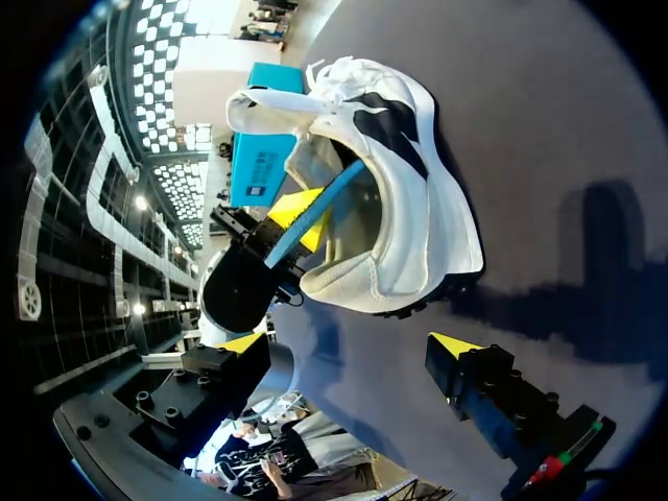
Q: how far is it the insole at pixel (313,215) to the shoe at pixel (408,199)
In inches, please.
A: 2.2 in
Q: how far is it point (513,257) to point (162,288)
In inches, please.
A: 328.2 in
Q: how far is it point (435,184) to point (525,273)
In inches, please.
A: 3.7 in
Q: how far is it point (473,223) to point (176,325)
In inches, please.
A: 324.5 in
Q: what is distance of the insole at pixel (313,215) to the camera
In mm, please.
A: 124 mm
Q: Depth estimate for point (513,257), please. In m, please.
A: 0.125 m
